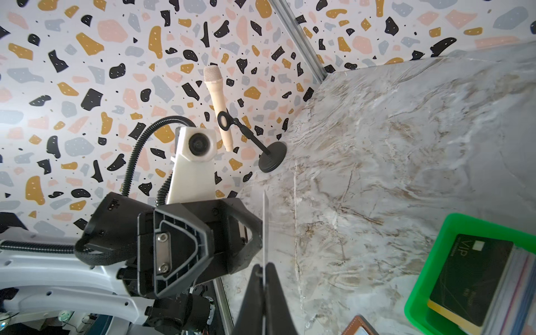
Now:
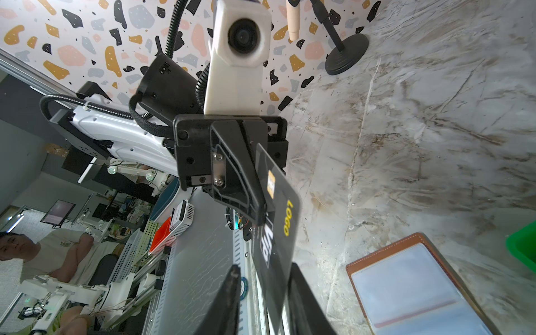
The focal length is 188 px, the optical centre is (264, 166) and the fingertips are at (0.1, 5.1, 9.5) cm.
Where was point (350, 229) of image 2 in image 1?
[307, 327]
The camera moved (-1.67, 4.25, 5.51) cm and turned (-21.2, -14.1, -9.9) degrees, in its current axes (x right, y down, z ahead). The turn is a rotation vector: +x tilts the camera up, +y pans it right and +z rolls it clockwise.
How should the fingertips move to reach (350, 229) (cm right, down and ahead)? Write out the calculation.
Match in image 1: (307, 327)
Lens distortion: small, but non-square pixels can throw off triangulation
Depth ≈ 29.3 cm
Right of the camera ≈ 13.4 cm
Down from the camera ≈ 9.2 cm
Offset = (right, down, depth) − fingertips = (13.4, 9.2, 29.3) − (0.1, 5.1, 9.5) = (13.3, 4.1, 19.8) cm
Between the fingers? no
